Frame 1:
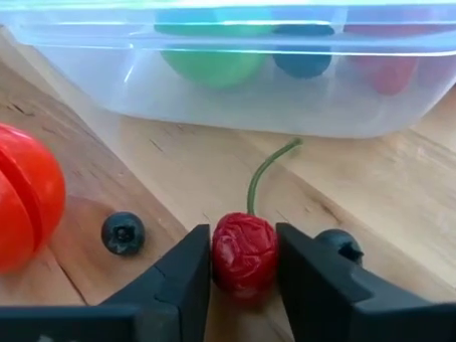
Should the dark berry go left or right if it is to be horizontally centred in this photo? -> Right.
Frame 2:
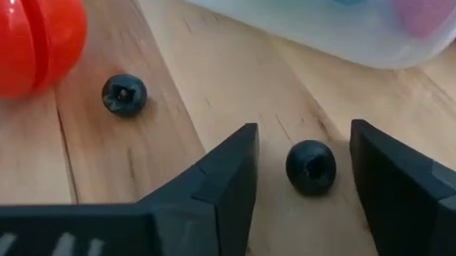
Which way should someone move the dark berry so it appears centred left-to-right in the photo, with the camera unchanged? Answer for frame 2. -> Left.
